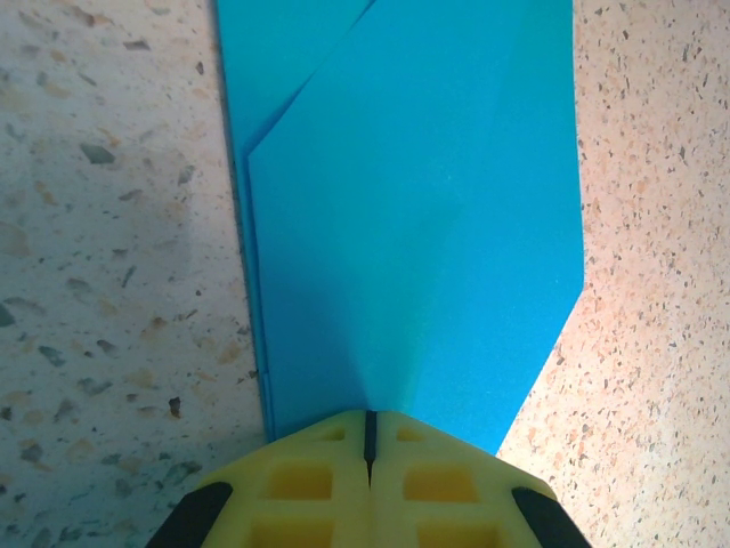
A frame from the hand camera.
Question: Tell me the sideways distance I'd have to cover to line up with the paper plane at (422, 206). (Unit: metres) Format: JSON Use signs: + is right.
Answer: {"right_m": 0.012}

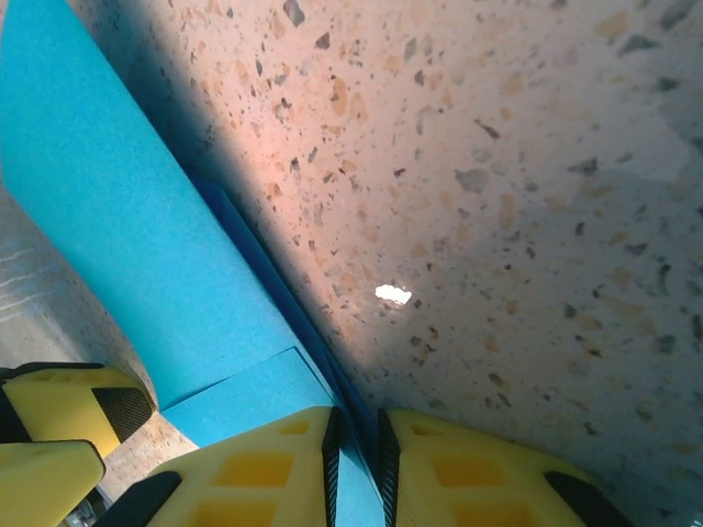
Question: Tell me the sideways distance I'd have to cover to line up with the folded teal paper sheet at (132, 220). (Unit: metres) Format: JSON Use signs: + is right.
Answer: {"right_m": -0.065}

